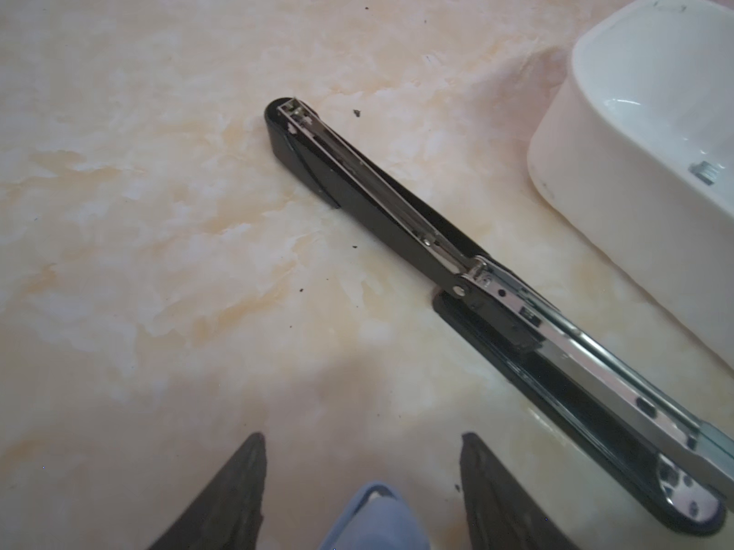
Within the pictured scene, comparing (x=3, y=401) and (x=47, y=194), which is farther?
(x=47, y=194)

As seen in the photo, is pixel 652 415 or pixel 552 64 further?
pixel 552 64

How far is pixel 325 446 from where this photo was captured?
5.38 inches

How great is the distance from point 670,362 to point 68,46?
0.425 m

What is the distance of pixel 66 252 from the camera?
155 millimetres

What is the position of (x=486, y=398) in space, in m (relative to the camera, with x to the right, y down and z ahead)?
(0.059, 0.057, 0.153)

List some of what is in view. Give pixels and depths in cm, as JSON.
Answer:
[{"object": "long black stapler", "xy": [408, 223], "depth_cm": 15.6}]

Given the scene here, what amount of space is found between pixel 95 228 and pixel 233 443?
13.0 cm

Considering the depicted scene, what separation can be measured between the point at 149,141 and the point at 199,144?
1.15 inches

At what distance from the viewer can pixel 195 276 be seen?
159 mm

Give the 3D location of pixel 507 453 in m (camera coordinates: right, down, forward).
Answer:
(0.065, 0.078, 0.145)

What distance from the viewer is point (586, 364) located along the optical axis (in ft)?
0.444

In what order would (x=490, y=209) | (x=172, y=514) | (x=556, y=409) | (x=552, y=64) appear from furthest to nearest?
(x=552, y=64) → (x=490, y=209) → (x=556, y=409) → (x=172, y=514)

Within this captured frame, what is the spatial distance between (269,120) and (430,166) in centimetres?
10.4

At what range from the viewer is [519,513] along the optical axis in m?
0.063

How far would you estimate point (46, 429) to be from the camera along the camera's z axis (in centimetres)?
12.6

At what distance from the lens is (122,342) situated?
0.467ft

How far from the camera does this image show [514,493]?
6.9 cm
